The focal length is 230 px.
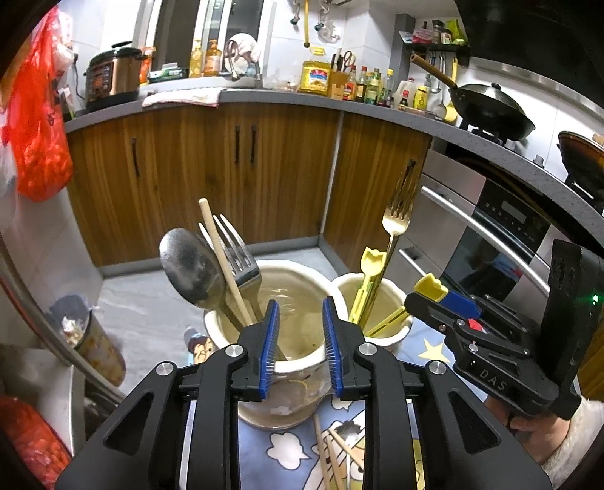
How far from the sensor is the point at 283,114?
0.79m

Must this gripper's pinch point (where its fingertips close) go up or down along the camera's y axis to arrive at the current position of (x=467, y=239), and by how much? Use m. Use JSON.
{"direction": "up", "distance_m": 0.059}

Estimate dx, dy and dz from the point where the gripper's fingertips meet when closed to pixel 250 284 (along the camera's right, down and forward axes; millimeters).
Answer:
(-34, -12, 19)

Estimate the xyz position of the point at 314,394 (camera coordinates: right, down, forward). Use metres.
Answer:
(0.008, 0.101, 0.138)

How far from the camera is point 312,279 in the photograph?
0.506 feet

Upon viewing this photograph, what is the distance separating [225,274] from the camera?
13.5 centimetres

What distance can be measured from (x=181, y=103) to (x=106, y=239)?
0.66m

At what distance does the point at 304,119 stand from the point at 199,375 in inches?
37.30

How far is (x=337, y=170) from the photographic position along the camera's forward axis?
3.242ft

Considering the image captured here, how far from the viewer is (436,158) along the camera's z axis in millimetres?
515

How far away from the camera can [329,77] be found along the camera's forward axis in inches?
40.93

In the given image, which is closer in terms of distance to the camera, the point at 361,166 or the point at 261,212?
the point at 361,166

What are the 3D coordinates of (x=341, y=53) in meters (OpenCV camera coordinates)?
(0.228, -1.139, 0.981)

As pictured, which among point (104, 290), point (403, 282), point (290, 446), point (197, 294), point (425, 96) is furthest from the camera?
point (425, 96)

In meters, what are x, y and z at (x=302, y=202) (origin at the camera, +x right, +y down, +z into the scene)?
(0.000, -0.217, 1.074)

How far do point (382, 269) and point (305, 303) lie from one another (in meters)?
0.09

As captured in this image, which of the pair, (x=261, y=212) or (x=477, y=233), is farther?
(x=261, y=212)

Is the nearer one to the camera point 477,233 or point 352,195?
point 477,233

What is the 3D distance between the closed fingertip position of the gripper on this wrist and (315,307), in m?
0.03

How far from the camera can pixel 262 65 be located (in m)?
1.03

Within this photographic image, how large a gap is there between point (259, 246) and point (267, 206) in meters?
0.22

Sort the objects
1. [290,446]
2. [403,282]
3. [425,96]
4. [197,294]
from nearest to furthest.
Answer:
1. [197,294]
2. [290,446]
3. [403,282]
4. [425,96]

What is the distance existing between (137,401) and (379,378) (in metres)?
0.08

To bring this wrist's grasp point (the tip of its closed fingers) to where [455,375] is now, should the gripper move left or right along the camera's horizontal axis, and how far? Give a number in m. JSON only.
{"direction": "right", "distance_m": 0.052}

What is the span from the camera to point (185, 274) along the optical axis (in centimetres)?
10.9

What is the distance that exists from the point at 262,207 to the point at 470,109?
927mm

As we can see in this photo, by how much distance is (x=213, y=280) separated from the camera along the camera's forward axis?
0.409ft
